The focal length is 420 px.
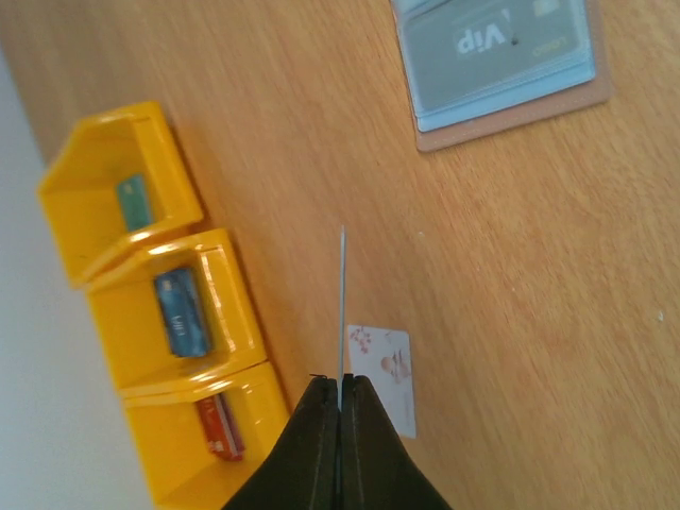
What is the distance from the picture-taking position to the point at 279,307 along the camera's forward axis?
36.9 centimetres

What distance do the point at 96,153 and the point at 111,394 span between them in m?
0.332

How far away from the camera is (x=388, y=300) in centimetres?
30.4

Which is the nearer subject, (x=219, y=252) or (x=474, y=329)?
(x=474, y=329)

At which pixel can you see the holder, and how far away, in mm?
[499,53], 223 mm

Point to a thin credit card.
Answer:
(342, 303)

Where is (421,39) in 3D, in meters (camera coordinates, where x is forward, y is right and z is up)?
(0.246, 0.050, 0.126)

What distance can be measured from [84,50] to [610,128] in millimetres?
536

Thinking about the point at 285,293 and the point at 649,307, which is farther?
the point at 285,293

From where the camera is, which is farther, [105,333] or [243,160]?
[105,333]

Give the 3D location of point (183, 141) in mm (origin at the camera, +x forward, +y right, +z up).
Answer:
(404, -150, 108)

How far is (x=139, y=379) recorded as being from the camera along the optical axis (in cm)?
41.5

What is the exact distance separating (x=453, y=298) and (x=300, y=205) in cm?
14.0

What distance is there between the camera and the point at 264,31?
324mm

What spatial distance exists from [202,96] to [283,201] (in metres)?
0.131

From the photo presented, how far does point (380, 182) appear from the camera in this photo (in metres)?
0.290

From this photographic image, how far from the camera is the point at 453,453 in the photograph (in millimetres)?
296

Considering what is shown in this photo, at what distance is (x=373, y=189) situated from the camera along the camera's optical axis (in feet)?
0.967

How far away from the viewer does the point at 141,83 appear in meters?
0.425

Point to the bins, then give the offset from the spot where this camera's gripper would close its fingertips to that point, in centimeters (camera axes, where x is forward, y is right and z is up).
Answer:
(159,319), offset (36.2, -19.6, -4.0)
